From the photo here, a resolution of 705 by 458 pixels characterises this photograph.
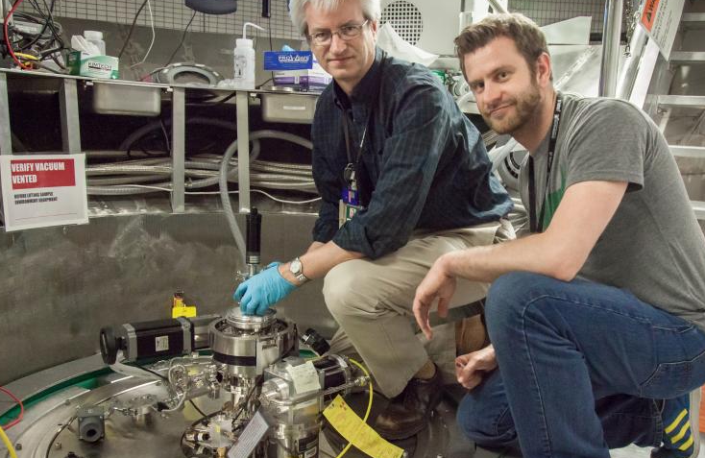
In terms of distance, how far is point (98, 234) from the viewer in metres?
2.49

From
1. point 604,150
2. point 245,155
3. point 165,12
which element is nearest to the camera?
point 604,150

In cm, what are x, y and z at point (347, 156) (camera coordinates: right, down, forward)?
(-2, -22, 205)

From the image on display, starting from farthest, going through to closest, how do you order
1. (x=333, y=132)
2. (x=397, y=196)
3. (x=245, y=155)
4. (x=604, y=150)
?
(x=245, y=155)
(x=333, y=132)
(x=397, y=196)
(x=604, y=150)

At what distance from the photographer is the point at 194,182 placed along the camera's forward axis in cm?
279

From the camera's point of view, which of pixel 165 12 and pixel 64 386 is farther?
pixel 165 12

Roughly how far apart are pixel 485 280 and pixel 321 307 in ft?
4.76

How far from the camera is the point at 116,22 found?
3166mm

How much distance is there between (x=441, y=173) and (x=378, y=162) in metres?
0.18

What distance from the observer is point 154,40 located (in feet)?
10.6

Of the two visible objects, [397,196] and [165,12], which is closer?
[397,196]

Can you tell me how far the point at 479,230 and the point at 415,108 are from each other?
45cm

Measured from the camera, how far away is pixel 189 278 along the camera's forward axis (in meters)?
2.74

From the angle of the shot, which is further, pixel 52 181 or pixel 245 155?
pixel 245 155

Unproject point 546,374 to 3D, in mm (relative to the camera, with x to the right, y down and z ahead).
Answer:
(375, 282, 1282)

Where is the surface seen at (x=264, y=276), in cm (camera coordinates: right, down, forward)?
(-23, 12, 177)

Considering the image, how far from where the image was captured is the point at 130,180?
2705mm

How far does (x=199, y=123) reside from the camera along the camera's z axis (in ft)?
10.5

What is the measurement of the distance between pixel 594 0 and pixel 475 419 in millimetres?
3258

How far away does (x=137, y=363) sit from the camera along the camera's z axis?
212cm

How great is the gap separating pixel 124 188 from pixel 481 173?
1.41 meters

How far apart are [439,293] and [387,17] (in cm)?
162

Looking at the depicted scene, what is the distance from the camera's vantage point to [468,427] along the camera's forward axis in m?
1.75
